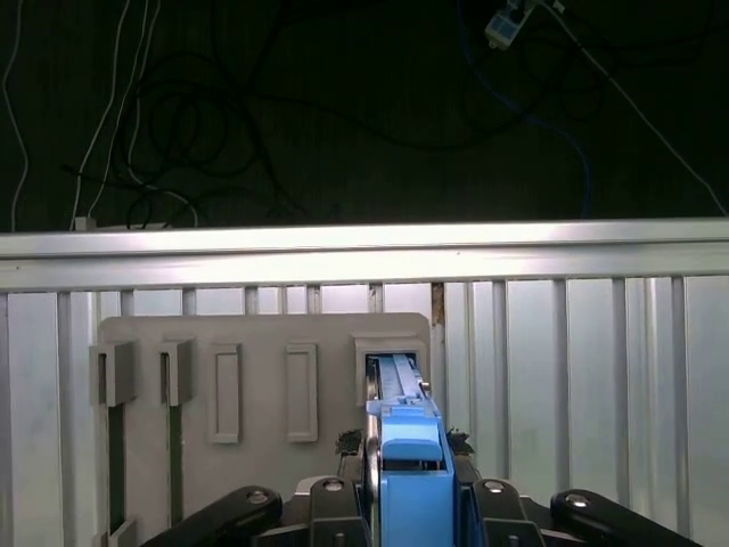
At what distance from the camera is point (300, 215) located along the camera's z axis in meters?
1.105

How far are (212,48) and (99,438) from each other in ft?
3.542

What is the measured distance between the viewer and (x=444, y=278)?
0.953ft

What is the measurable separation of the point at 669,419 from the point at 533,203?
90.3cm

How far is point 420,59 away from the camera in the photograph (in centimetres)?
110.6

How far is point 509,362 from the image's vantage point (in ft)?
0.954

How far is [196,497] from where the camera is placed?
0.915ft

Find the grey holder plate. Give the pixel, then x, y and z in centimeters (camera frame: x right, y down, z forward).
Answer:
(263, 393), at (-6.2, 7.1, 27.8)

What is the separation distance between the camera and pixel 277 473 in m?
0.279

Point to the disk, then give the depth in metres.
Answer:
(410,438), 0.131 metres

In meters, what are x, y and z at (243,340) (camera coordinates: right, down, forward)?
(-0.075, 0.038, 0.279)

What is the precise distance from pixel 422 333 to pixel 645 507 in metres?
0.189

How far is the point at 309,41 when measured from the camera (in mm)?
1097

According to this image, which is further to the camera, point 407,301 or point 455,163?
point 455,163

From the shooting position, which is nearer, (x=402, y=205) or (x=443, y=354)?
(x=443, y=354)

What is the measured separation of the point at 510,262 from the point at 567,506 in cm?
20.5

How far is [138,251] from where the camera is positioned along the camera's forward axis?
28.4cm

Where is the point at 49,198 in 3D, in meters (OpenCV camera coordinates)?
(-0.785, -0.200, 1.112)
